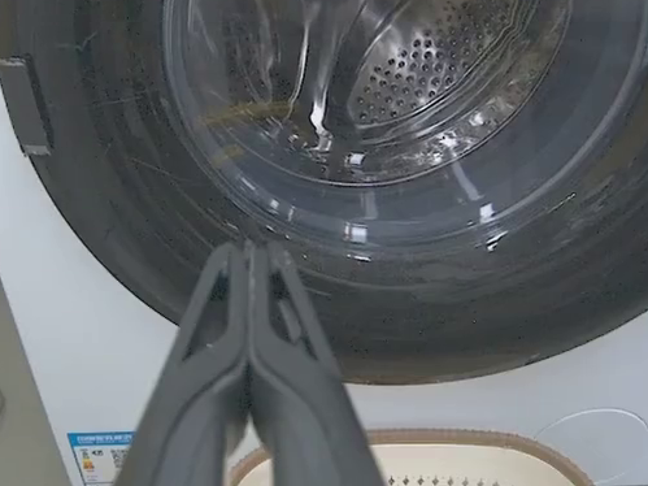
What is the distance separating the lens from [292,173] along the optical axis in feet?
1.60

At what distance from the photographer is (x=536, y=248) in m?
0.46

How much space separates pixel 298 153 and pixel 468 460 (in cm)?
30.8

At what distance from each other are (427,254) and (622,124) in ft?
0.51

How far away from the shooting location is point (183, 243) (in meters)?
0.44

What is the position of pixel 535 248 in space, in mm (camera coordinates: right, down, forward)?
(147, 4, 461)

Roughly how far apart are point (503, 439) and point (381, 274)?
0.20 metres

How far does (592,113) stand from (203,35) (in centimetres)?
27.5

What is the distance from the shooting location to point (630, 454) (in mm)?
630

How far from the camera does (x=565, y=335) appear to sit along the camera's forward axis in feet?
1.57

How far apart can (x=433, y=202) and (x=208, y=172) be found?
0.18m

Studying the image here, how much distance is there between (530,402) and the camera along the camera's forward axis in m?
0.58

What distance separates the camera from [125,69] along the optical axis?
1.289 feet

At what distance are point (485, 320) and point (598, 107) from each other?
6.65 inches

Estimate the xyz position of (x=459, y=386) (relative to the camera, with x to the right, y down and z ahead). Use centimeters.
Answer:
(11.5, 12.5, 56.7)

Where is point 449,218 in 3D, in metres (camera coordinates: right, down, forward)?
(0.096, -0.018, 0.501)

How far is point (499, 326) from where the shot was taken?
479mm

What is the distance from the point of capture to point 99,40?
1.224 ft
